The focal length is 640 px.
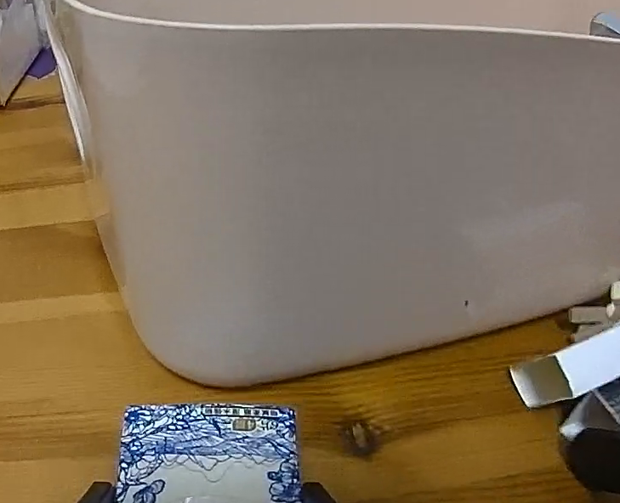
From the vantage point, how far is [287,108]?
0.125m

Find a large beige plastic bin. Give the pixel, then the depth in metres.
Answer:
(378, 149), 0.140 metres

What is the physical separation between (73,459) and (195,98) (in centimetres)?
11.3

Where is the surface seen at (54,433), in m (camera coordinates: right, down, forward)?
(-0.077, 0.055, 0.176)

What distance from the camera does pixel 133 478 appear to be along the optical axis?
0.137 metres

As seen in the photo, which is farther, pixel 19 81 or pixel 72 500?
pixel 19 81

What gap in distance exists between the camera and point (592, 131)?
0.162m

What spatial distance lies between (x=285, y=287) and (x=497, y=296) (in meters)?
0.077

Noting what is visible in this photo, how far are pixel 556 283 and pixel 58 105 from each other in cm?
29.0

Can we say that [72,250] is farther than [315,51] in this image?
Yes

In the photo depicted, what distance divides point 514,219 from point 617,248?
67 mm

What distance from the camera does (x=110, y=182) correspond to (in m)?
0.151

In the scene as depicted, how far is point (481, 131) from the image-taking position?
147 mm

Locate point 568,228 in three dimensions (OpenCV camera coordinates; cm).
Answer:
(8.2, -0.9, 18.9)

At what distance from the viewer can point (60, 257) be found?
242mm

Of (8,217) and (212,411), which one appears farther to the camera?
(8,217)

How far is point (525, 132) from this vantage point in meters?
0.153

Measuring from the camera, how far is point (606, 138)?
6.57 inches
